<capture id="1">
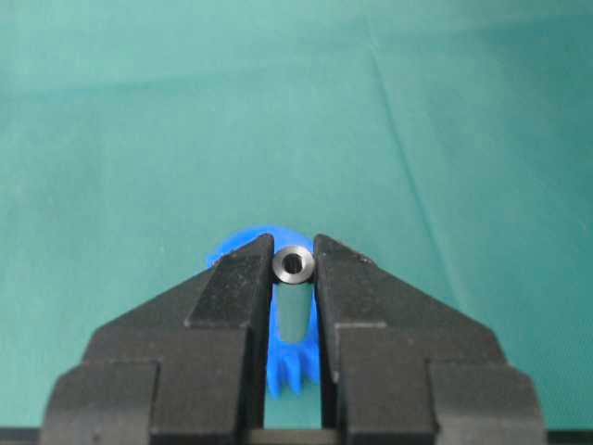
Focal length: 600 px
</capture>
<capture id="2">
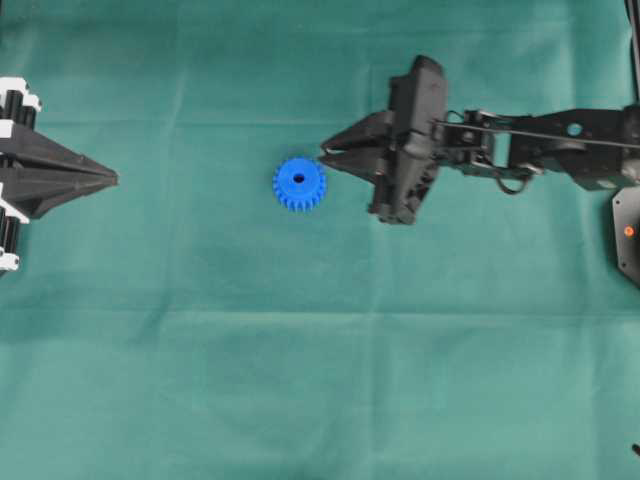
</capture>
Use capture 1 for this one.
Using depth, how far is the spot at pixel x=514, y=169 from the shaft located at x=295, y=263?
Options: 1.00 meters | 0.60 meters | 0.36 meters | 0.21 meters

0.21 meters

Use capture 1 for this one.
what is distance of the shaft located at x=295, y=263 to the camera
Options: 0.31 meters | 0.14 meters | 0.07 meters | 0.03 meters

0.14 meters

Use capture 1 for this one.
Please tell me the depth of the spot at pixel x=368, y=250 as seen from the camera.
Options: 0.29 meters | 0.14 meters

0.29 meters

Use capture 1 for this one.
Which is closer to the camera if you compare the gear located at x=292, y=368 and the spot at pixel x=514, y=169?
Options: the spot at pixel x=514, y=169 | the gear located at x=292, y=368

the gear located at x=292, y=368

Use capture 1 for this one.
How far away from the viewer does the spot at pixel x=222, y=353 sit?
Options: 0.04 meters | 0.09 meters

0.09 meters

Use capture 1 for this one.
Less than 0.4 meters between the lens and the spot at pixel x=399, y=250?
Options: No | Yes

Yes

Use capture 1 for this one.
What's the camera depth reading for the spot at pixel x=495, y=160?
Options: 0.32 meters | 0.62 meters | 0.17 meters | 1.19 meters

0.32 meters

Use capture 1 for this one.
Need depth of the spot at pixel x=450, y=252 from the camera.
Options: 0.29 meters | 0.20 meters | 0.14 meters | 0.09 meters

0.29 meters

